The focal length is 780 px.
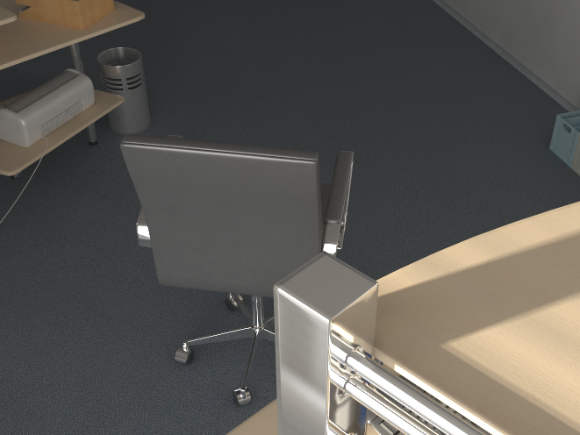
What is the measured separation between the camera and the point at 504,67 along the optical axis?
458 cm

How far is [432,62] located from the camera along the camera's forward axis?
4619mm

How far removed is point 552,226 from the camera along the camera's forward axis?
955 millimetres

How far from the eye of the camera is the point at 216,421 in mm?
2542

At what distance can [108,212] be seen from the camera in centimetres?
346

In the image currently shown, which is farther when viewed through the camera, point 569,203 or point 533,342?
point 569,203

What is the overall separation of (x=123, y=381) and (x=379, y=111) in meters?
2.12

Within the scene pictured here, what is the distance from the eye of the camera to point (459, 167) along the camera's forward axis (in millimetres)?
3728

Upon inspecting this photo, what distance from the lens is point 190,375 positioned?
2.70m

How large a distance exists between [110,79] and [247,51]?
40.6 inches

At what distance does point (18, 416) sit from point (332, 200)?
1.27 metres

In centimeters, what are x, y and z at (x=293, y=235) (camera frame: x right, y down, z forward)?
(1, 5, 212)

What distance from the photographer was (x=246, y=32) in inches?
195

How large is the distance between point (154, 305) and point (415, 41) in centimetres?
268

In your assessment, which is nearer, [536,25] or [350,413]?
[350,413]

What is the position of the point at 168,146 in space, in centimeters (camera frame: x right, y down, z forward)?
(-29, -17, 192)

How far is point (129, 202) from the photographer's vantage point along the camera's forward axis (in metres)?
3.52

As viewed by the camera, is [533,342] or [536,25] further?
[536,25]

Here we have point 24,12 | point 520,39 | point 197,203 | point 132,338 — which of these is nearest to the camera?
point 197,203

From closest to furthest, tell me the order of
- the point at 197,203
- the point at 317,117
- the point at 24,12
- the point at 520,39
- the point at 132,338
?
the point at 197,203 → the point at 132,338 → the point at 24,12 → the point at 317,117 → the point at 520,39

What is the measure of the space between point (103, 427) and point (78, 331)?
467 millimetres

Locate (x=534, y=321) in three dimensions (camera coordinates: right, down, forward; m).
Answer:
(0.26, 0.11, 0.82)

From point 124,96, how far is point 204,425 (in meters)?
1.78
